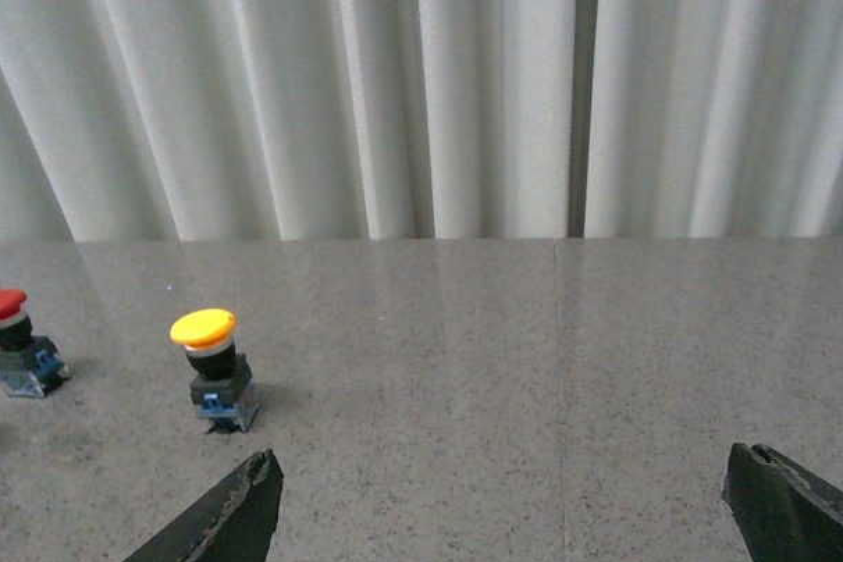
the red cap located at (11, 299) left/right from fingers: 12.4 in left
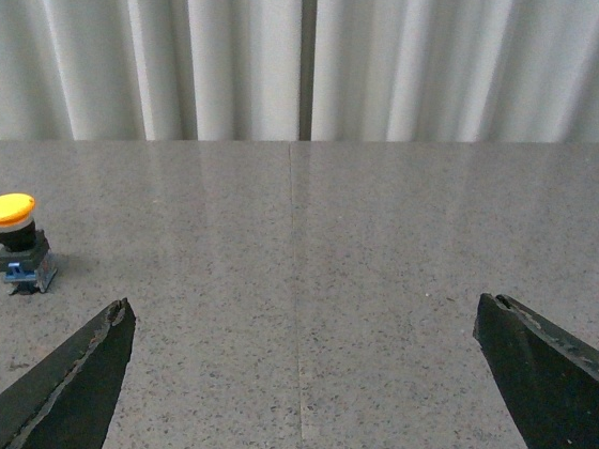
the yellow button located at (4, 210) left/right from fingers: 7.7 in left
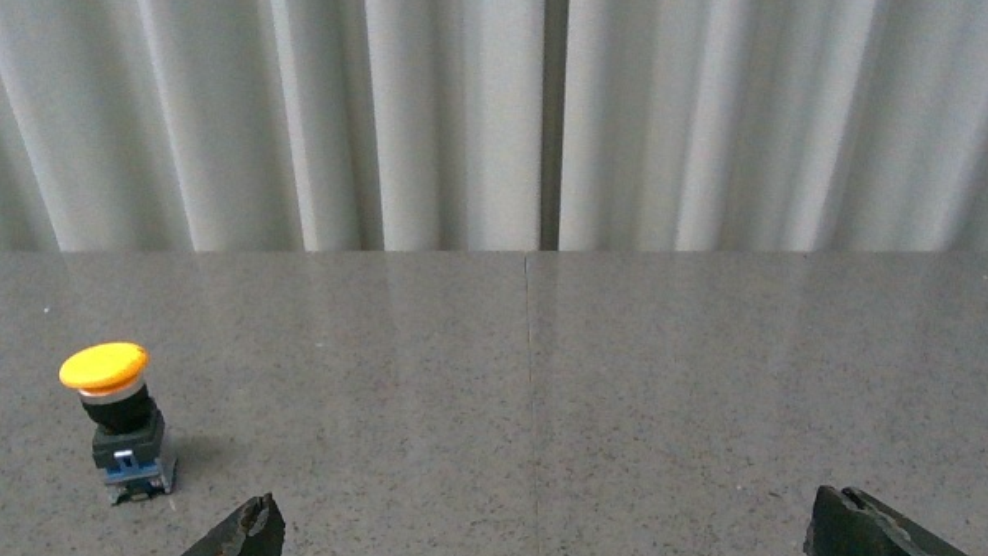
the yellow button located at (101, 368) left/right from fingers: 7.3 in left
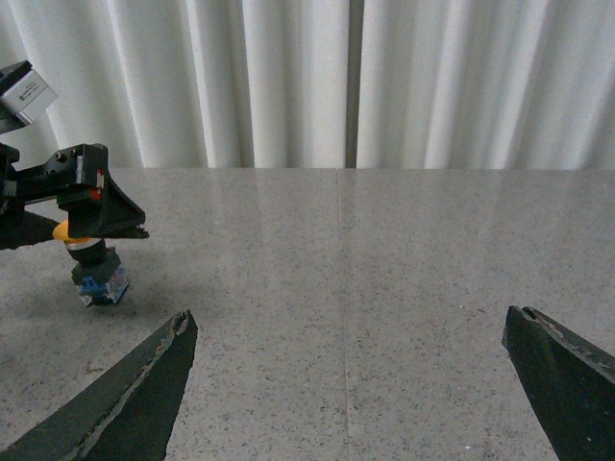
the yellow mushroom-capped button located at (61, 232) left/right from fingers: 8.0 in left
